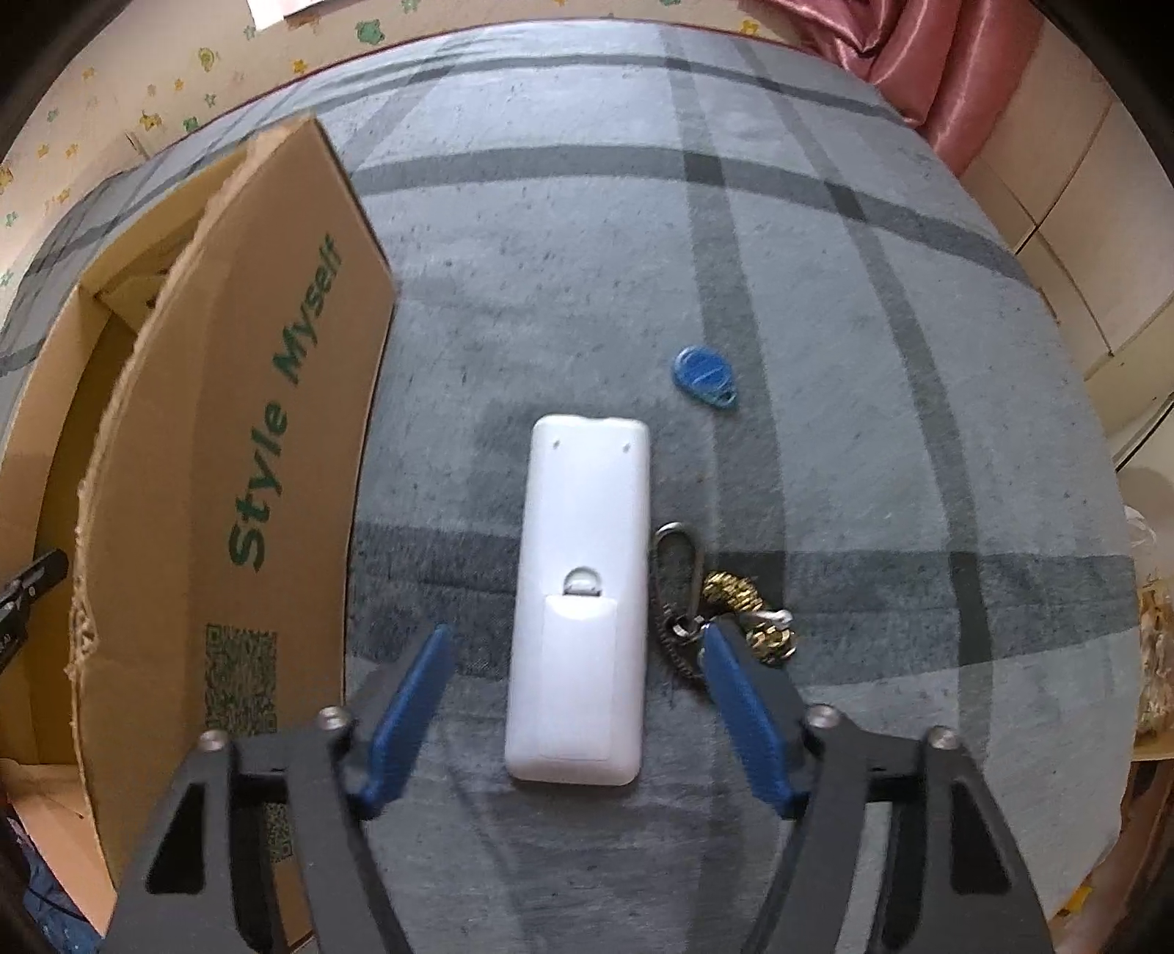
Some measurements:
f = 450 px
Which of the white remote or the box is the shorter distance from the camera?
The box is closer.

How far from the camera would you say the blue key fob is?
Its depth is about 18.4 centimeters.

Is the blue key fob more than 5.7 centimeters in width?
nope

